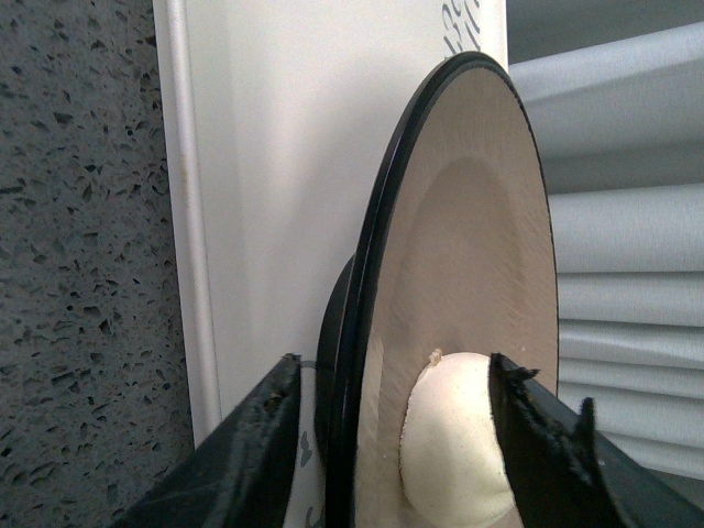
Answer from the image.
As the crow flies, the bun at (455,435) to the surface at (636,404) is 10.5 inches.
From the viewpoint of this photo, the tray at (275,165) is 5.2 inches away.
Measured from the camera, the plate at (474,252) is 7.9 inches away.
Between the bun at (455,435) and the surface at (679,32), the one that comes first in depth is the bun at (455,435).
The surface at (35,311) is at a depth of 3.2 inches.
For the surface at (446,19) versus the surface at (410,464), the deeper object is the surface at (446,19).
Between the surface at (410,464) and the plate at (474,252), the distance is 3.9 inches.
